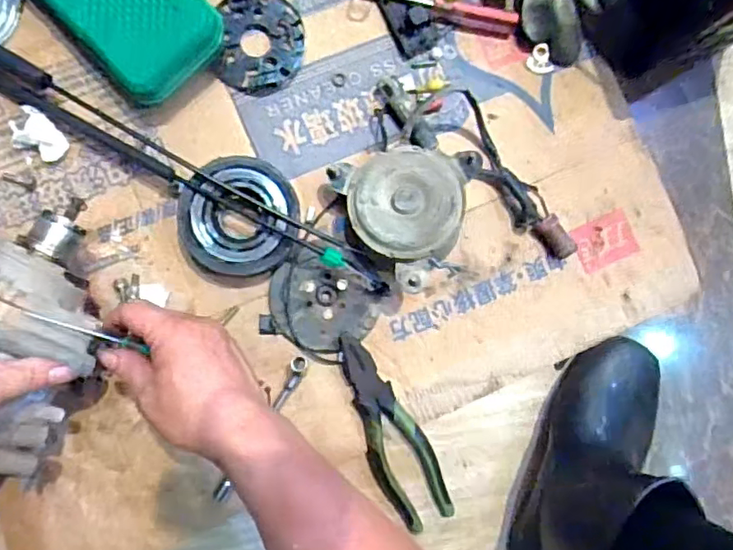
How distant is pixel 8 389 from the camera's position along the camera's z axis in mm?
370

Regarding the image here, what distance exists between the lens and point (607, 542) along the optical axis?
40.6cm

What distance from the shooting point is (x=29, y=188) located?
51.9cm

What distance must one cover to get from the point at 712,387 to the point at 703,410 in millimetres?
25

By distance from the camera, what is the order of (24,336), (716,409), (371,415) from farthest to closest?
(716,409)
(371,415)
(24,336)

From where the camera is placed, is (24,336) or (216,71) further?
(216,71)

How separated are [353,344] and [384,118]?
0.220m

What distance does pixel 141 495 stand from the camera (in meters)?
0.518

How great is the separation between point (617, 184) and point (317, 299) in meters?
0.319

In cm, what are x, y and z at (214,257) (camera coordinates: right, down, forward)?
(-13.4, -1.6, 50.7)

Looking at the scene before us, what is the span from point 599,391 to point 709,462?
15.7 cm

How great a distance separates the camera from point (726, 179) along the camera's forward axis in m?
0.600

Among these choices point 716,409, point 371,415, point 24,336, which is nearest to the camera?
point 24,336

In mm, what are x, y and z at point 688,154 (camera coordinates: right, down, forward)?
(336, -126, 601)

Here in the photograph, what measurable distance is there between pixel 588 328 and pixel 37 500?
0.530 metres

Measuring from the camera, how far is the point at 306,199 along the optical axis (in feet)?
1.798

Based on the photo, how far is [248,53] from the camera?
53.6cm

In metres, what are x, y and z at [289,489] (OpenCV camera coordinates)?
(-0.045, 0.125, 0.336)

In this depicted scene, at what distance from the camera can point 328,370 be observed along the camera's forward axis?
0.536m

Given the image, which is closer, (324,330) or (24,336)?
(24,336)

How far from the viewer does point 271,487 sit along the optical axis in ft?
1.114

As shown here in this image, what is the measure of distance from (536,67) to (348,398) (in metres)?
0.374
